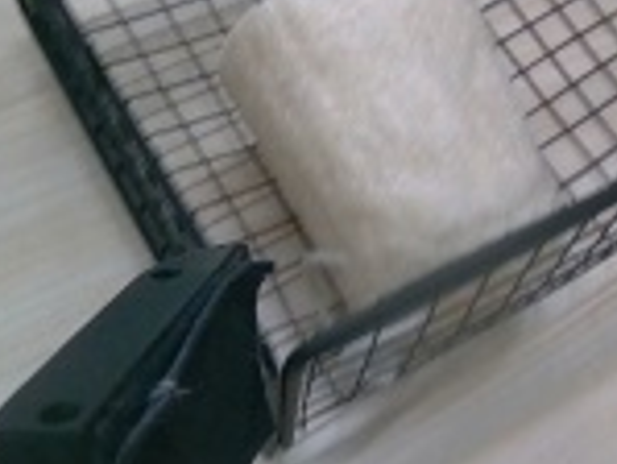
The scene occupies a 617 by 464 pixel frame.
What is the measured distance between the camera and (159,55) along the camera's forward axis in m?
0.273

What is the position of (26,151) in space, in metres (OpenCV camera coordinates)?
(-0.073, -0.021, 0.259)

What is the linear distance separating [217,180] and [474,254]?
0.354 ft

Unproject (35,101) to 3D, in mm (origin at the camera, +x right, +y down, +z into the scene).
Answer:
(-72, -36, 265)

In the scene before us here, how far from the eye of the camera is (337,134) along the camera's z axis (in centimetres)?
19.7

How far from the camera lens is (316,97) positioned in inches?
7.86

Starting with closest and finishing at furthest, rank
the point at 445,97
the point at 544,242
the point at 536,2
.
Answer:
the point at 544,242 → the point at 445,97 → the point at 536,2

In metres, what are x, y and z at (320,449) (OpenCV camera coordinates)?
(0.004, 0.055, 0.229)

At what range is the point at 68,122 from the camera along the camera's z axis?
263mm

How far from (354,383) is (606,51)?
5.54 inches

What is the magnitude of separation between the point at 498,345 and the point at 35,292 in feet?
0.394

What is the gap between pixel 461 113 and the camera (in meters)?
0.195

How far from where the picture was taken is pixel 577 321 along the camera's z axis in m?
0.245

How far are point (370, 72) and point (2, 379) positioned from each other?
0.117m

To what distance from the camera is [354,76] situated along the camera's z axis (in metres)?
0.198

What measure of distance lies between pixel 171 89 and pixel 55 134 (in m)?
0.033

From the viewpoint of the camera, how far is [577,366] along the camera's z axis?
24.0 cm

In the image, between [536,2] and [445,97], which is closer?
[445,97]

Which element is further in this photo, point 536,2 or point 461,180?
point 536,2

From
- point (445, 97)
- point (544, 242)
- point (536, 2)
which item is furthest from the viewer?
point (536, 2)

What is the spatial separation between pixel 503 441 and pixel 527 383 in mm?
18

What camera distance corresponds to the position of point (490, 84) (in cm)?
20.2
